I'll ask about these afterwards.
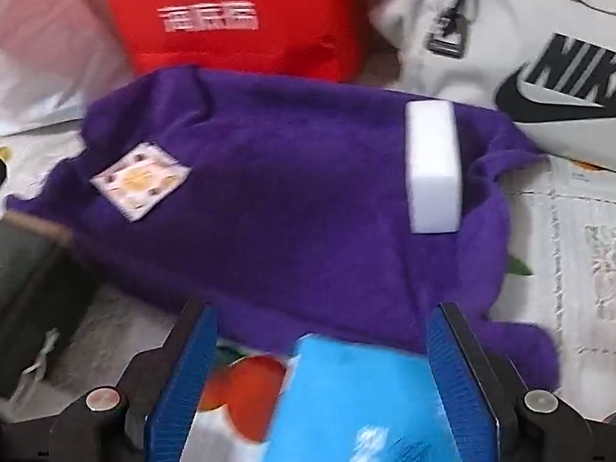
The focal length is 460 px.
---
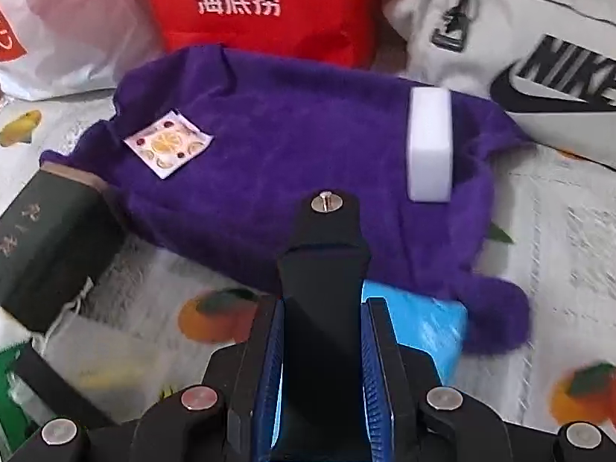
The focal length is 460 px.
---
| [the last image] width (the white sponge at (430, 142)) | 0.032 metres |
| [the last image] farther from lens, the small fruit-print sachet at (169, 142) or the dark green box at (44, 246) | the small fruit-print sachet |
